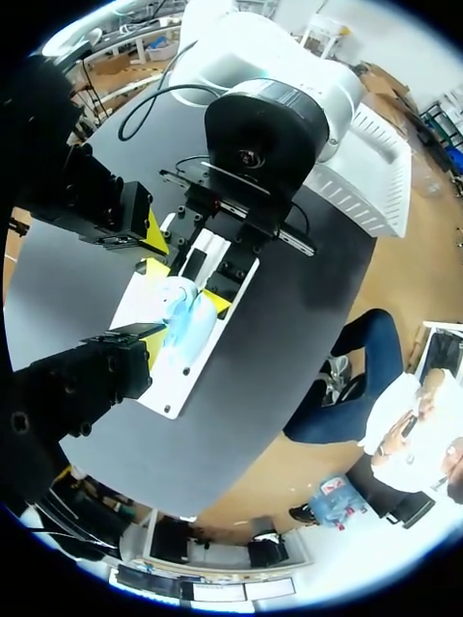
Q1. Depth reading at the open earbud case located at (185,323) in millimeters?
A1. Approximately 117 mm.

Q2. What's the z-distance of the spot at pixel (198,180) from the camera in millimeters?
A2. Approximately 122 mm.

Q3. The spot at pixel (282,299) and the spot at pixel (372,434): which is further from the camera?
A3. The spot at pixel (372,434).

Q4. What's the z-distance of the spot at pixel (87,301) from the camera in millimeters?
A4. Approximately 275 mm.

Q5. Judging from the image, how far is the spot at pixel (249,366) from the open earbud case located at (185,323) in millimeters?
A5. Approximately 218 mm.

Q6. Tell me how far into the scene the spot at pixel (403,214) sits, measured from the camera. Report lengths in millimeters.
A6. Approximately 266 mm.

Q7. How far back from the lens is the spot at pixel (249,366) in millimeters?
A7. Approximately 308 mm.

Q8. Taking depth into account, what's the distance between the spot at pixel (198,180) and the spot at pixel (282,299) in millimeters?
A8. Approximately 228 mm.

